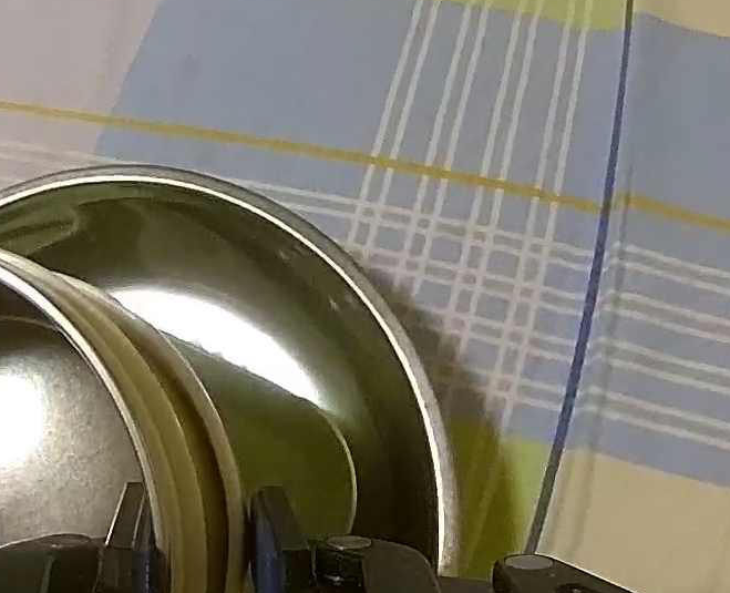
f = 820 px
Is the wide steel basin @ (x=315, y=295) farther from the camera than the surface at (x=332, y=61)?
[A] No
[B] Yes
A
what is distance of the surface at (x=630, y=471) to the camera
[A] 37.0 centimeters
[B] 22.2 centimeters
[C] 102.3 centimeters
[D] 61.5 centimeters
B
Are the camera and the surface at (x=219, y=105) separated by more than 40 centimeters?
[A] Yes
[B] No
B
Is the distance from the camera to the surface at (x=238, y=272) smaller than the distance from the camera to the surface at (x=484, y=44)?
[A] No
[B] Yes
B
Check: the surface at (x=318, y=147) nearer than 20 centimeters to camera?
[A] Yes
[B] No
B
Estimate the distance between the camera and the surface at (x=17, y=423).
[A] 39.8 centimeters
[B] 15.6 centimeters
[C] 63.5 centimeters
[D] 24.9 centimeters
B
